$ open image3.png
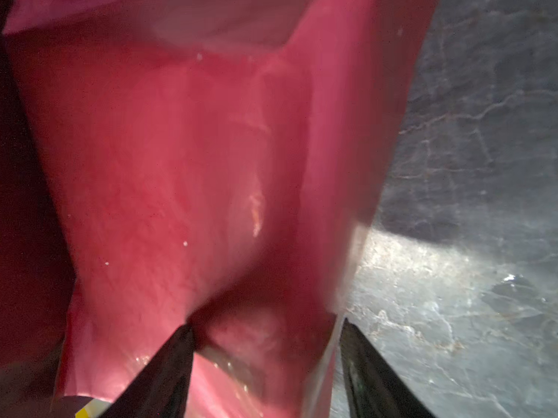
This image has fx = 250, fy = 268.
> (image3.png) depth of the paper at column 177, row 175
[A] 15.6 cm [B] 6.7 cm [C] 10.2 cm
B
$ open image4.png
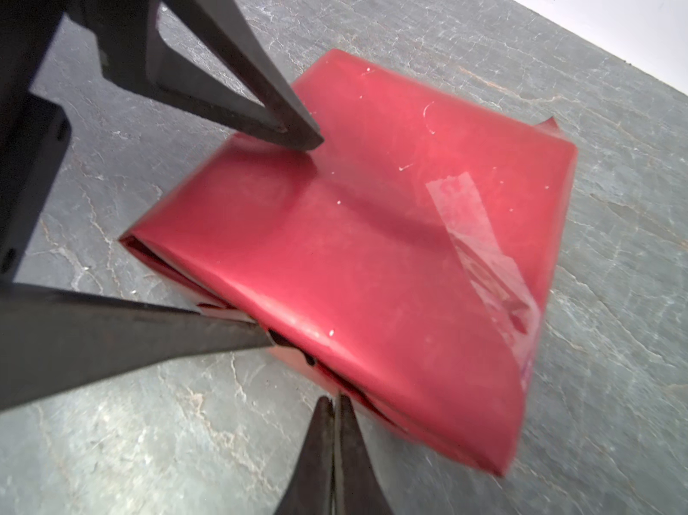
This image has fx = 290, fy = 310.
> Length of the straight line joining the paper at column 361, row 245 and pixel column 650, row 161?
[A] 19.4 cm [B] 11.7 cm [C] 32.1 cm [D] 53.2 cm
C
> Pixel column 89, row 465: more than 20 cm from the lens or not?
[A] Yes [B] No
B
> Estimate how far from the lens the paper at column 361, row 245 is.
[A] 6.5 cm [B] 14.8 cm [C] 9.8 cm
C
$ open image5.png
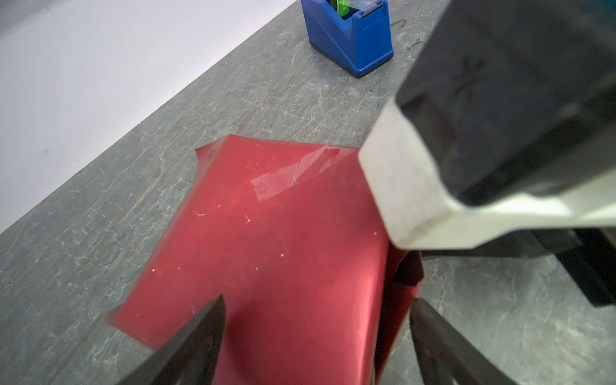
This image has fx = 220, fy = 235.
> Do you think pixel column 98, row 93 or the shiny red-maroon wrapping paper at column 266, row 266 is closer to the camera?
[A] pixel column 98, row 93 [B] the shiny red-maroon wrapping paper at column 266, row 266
B
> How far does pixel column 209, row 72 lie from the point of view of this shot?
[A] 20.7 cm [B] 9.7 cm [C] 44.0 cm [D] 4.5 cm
C
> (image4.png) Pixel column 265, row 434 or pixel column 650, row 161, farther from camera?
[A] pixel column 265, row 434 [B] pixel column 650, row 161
B
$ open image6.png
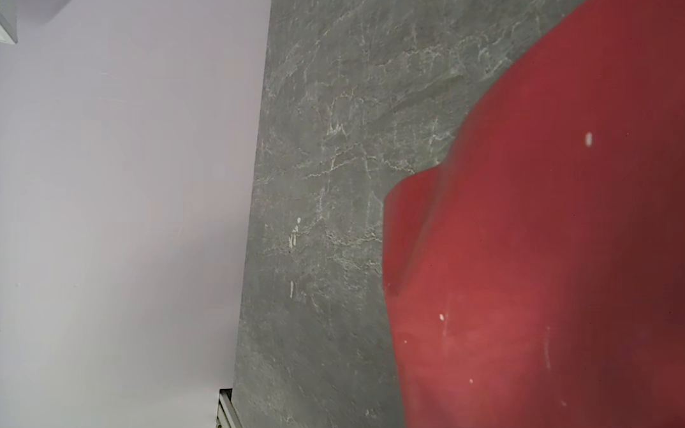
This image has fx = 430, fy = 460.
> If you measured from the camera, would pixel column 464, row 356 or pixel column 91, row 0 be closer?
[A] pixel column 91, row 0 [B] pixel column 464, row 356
B
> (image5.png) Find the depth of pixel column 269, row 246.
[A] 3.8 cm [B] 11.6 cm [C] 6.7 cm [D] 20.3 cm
B
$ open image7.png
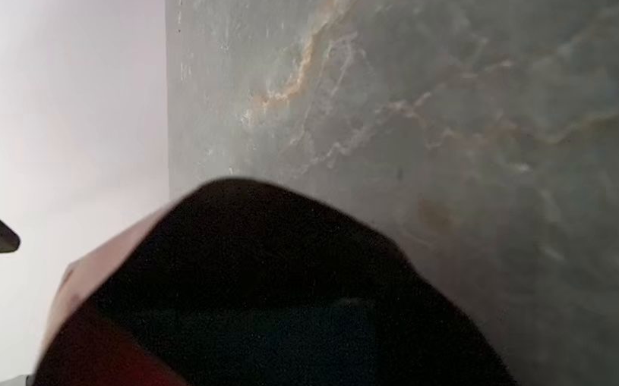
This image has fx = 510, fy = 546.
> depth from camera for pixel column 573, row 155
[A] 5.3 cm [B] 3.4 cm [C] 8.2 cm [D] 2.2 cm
C
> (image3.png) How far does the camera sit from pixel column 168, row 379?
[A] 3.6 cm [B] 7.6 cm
B
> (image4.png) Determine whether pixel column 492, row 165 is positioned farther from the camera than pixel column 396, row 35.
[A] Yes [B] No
B
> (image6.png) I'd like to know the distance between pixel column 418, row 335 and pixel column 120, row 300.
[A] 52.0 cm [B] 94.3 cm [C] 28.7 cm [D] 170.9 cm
A
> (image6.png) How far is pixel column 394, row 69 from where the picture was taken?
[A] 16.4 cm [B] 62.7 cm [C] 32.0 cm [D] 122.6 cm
C
